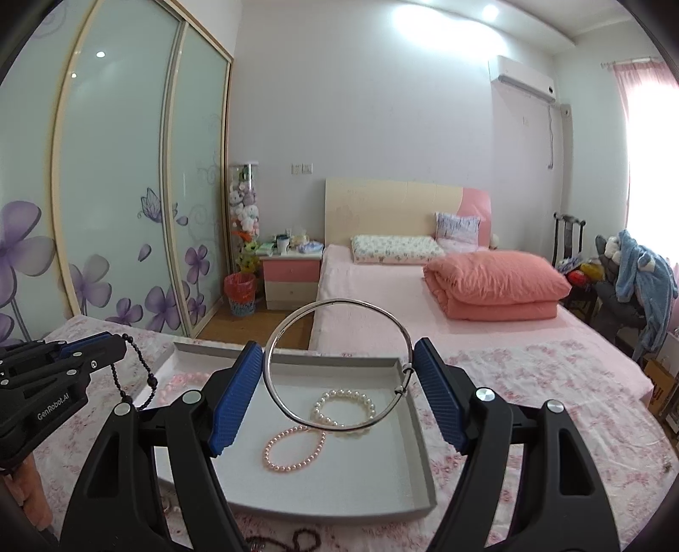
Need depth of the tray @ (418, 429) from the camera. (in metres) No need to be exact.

0.20 metres

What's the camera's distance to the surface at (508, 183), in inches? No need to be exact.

80 inches

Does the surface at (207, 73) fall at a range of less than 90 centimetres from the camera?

no

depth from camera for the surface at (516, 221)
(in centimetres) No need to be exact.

215 centimetres

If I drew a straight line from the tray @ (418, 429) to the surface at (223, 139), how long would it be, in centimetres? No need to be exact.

237 centimetres

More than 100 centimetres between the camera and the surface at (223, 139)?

yes

